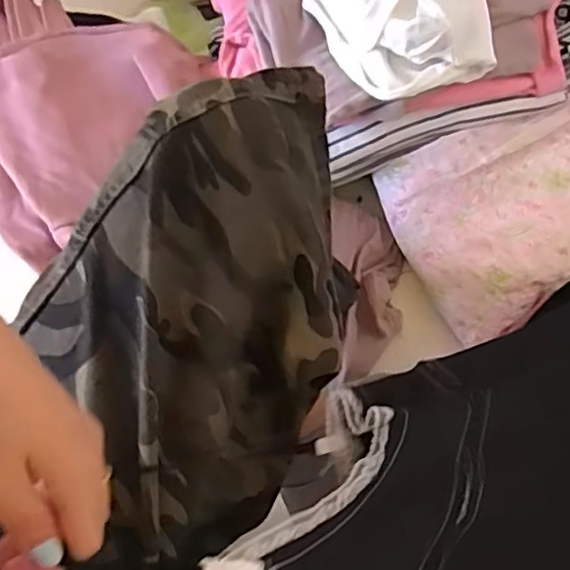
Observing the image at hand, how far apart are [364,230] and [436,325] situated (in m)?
0.142

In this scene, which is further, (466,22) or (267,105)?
(466,22)

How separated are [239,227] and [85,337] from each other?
123 millimetres

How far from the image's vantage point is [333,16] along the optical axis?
27.45 inches

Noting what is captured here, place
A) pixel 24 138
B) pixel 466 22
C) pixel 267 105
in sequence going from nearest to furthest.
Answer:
1. pixel 267 105
2. pixel 466 22
3. pixel 24 138

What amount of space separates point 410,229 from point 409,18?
0.736 feet

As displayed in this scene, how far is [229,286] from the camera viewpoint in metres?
0.448

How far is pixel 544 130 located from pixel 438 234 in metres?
0.158

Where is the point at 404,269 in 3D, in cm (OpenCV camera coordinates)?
(14.7, -1.7, 76.8)

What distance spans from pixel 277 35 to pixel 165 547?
50.8cm

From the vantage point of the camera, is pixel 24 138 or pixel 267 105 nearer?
pixel 267 105

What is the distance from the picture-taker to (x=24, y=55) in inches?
27.75

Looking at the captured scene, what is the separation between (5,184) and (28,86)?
0.340 feet

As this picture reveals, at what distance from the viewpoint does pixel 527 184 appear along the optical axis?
0.700 m

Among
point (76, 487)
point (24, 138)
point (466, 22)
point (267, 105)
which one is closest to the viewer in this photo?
point (76, 487)

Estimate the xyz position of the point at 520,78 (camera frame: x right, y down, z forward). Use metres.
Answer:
(0.247, -0.211, 0.667)

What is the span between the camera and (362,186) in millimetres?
808

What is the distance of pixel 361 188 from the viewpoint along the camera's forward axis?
80.7 cm

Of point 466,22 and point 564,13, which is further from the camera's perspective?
point 564,13

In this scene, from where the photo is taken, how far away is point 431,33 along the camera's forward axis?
0.588m

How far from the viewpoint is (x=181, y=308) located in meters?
0.432

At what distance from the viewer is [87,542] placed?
0.300 meters

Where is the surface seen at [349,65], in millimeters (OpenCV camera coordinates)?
(66, -206, 639)
